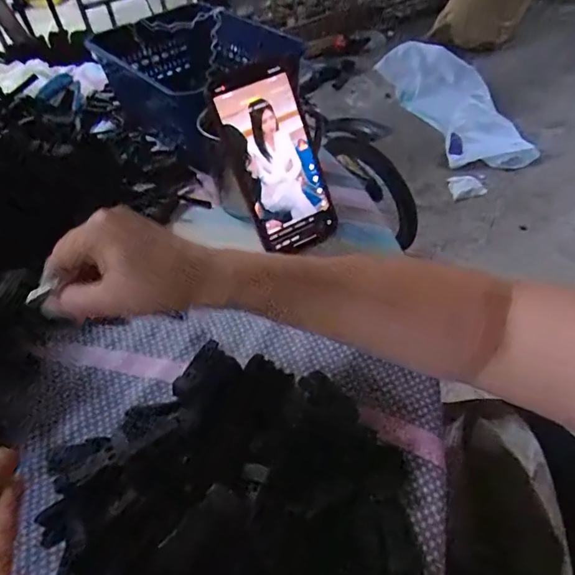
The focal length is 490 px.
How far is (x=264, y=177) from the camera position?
420mm

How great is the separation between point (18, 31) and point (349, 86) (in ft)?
4.892

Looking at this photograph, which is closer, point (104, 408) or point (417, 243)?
point (104, 408)

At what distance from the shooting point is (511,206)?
1.708m

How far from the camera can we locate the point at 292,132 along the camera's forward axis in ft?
1.387

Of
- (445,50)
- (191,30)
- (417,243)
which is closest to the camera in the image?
(191,30)

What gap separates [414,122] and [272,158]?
72.78 inches

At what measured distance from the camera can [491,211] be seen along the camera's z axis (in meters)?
1.708

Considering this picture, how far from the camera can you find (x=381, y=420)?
328 mm

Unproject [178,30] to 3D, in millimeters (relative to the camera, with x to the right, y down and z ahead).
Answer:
(-147, -349, 660)

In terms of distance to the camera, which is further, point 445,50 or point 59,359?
point 445,50

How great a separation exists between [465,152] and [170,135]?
1.570 metres

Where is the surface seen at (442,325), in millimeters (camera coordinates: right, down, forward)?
(103, 25, 324)

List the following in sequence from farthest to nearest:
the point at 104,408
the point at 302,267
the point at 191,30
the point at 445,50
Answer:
the point at 445,50 → the point at 191,30 → the point at 104,408 → the point at 302,267

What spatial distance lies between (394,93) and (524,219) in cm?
98.5

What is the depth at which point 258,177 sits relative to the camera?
41.9 centimetres

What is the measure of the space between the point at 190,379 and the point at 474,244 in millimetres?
1506

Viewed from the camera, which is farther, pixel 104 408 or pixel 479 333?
pixel 104 408

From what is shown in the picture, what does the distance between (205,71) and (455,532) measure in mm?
672

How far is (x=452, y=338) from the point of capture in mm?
321

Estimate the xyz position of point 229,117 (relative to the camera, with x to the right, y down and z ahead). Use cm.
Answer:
(-4.7, -13.9, 40.0)

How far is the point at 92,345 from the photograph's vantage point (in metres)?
0.395

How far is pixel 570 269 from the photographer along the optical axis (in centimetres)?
162.4
